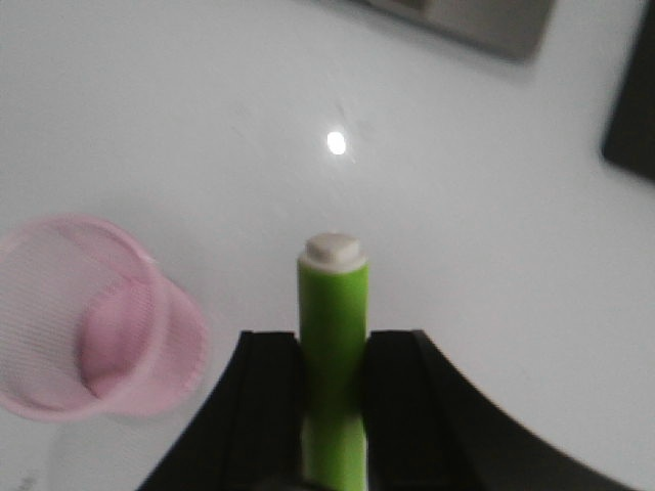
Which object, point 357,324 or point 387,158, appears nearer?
point 357,324

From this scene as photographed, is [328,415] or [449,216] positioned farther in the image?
[449,216]

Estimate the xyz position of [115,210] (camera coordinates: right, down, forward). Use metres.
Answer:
(-0.143, -0.016, 0.347)

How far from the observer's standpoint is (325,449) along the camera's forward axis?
4.76 inches

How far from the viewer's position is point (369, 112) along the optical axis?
1.209ft

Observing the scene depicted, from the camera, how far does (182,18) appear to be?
0.394 m

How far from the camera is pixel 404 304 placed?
32.3cm

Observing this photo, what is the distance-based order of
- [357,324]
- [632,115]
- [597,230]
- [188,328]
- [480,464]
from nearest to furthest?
[480,464] → [357,324] → [188,328] → [597,230] → [632,115]

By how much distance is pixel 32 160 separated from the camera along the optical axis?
36.0 centimetres

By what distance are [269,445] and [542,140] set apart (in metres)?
0.337

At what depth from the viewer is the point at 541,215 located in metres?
0.340

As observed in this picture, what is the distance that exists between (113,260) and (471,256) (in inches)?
8.58

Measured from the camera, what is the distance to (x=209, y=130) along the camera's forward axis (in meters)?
0.366

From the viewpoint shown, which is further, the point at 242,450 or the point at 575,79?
the point at 575,79

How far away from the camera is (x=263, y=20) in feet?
1.288

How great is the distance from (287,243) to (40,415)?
0.563ft

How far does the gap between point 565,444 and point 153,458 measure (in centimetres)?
23.9

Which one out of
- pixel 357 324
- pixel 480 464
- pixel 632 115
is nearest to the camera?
pixel 480 464

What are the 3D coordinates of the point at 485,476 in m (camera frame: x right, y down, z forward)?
(0.023, 0.034, 0.071)

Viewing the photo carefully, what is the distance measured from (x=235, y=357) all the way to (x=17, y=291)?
17.9 cm

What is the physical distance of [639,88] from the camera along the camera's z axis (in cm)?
36.8

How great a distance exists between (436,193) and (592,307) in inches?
4.74

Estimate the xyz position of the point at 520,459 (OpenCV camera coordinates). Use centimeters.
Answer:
(2.9, 3.3, 7.5)
